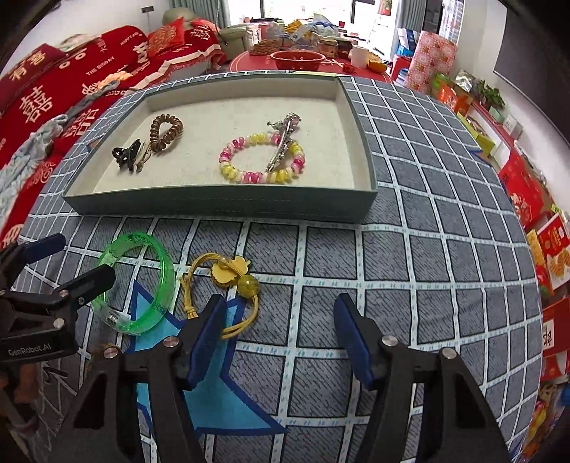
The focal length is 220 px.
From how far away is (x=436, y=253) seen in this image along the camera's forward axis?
136 millimetres

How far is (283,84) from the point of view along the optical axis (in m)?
0.23

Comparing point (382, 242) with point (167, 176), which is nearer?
point (382, 242)

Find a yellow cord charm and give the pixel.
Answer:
(228, 281)

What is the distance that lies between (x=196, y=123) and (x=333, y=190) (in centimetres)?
19.7

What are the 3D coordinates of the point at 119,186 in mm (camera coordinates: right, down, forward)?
(-167, -60, 179)

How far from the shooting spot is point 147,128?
23.2 cm

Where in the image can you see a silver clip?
[281, 142]

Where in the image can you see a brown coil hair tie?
(166,133)

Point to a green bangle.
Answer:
(139, 285)

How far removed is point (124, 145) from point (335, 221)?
283mm

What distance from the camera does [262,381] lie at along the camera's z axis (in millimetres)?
104

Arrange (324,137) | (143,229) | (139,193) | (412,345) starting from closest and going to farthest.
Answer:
1. (412,345)
2. (139,193)
3. (143,229)
4. (324,137)

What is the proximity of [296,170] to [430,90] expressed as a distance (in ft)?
8.44

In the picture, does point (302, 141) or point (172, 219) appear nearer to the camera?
point (172, 219)

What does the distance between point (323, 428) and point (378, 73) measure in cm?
104.2

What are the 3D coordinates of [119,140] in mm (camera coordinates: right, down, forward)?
(-213, -138, 210)

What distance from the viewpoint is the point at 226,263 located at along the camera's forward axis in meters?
0.13

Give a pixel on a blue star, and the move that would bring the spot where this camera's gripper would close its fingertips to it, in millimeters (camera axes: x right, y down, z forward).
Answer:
[214, 392], offset (-38, 49, -29)

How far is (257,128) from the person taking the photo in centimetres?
20.5

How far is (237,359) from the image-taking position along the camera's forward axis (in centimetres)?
11.1

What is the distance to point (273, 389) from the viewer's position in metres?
0.10

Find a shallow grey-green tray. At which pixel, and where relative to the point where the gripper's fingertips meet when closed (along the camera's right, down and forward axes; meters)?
[221, 205], offset (-0.040, -0.062, 0.013)
